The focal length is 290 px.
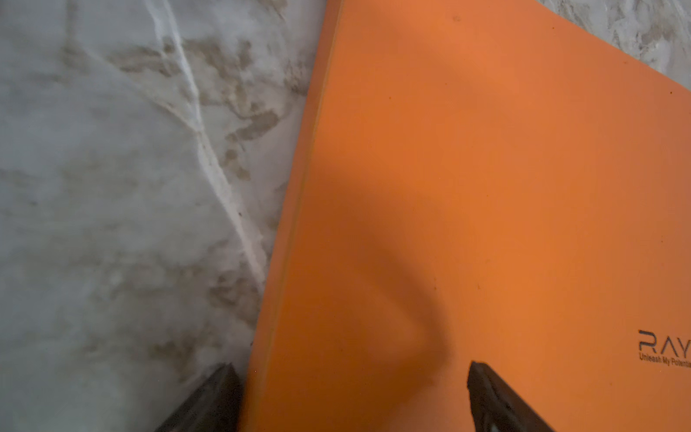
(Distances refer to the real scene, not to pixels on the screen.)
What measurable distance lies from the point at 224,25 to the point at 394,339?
0.12 meters

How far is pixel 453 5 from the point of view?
5.38 inches

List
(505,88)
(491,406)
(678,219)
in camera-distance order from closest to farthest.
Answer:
(491,406), (505,88), (678,219)

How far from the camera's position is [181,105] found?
9.8 cm

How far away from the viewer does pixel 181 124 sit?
97mm

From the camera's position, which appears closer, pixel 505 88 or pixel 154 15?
pixel 154 15

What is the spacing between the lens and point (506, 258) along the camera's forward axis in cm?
12.2

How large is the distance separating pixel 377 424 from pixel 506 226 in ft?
0.29

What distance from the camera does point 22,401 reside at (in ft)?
0.25

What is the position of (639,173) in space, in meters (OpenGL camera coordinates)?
(0.177, 0.024, -0.169)

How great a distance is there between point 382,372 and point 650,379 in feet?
0.51

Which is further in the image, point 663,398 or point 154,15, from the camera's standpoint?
point 663,398

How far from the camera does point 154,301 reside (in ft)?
0.29

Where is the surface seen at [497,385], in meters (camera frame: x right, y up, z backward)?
(0.042, -0.044, -0.078)

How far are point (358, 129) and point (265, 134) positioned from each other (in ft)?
0.11

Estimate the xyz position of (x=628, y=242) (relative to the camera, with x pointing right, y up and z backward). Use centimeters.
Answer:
(15.6, -1.4, -15.4)

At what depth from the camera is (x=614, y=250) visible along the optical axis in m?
0.15

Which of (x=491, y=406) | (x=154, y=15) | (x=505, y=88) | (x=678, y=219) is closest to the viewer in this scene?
(x=491, y=406)

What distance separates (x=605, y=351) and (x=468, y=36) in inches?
6.10

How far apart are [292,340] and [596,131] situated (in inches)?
7.54

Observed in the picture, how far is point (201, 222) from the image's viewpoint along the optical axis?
0.10m

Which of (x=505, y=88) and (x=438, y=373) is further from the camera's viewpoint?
(x=505, y=88)

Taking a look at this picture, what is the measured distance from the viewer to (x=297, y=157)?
10.6 cm
